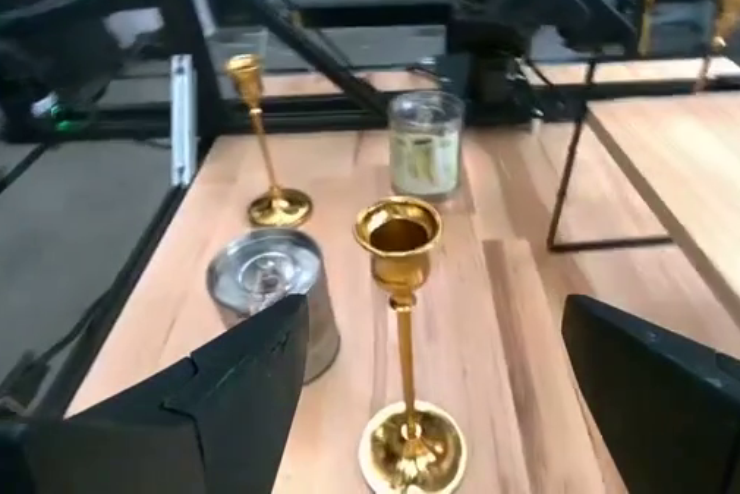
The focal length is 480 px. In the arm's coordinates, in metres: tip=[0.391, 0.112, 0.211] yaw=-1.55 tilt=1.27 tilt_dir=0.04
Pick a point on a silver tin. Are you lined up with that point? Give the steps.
Silver tin: pixel (268, 267)
Going straight down, the gripper lands: below the picture
Gap right in the picture ~ -0.109 m
Gap up in the picture ~ 0.159 m
Picture right, in the arm's axes = (cos(yaw), sin(yaw)) = (cos(-1.55), sin(-1.55)) = (0.021, -1.000)
Picture up, in the arm's axes = (-sin(yaw), cos(yaw)) = (1.000, 0.021)
Move = gap right * picture right + gap up * picture up = -0.109 * (0.021, -1.000) + 0.159 * (1.000, 0.021) = (0.157, 0.112) m
Goal = tip + move = (0.391, 0.112) + (0.157, 0.112) = (0.548, 0.224) m
Length of the move = sqrt(0.157**2 + 0.112**2) = 0.193 m
Lined up (within 0.02 m)? 0.193 >= 0.02, so no
